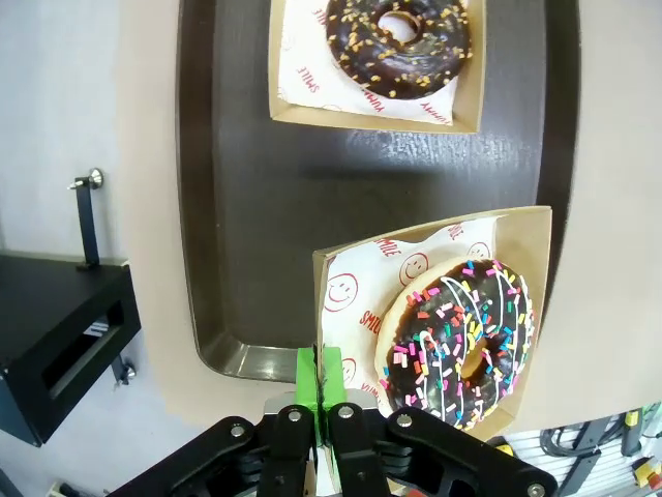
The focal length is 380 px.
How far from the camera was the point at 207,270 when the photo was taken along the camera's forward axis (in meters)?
0.287

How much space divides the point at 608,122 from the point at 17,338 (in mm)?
1181

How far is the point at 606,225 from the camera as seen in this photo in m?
0.272

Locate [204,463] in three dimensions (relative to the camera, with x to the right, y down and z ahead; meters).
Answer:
(-0.031, 0.052, 0.079)

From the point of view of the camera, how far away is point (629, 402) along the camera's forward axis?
345 millimetres

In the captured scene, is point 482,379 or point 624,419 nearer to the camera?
point 482,379

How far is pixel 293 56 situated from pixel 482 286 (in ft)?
0.599

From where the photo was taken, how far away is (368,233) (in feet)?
0.918

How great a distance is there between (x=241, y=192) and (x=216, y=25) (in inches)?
5.09

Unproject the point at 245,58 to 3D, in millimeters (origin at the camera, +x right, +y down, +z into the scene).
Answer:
(-61, -140, 239)

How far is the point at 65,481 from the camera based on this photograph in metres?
1.869

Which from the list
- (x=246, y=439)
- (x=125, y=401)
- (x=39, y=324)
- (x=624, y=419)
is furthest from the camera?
(x=125, y=401)

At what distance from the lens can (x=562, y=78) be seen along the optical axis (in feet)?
0.722

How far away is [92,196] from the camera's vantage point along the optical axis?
1.121 metres

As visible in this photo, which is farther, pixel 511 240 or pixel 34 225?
pixel 34 225

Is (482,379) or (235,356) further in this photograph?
(235,356)

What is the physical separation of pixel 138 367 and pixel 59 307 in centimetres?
61.8

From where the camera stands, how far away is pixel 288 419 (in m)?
0.097

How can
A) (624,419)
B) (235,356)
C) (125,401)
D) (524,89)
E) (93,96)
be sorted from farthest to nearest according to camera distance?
(125,401), (93,96), (624,419), (235,356), (524,89)

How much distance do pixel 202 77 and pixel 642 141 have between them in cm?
37.6

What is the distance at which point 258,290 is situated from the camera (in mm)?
300

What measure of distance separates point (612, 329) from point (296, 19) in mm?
406

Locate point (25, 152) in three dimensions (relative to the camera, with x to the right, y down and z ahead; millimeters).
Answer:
(-1175, -387, 1060)
